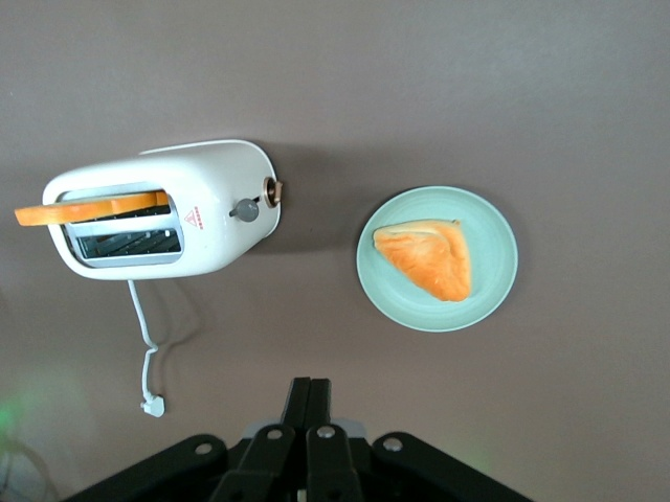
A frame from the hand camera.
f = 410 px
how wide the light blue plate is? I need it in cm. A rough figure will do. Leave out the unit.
20

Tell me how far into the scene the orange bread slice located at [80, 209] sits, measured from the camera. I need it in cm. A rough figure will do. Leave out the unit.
35

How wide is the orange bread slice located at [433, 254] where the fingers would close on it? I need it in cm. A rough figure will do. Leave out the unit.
10

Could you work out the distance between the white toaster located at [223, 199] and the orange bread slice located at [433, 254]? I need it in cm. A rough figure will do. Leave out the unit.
25

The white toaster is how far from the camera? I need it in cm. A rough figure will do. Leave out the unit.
40

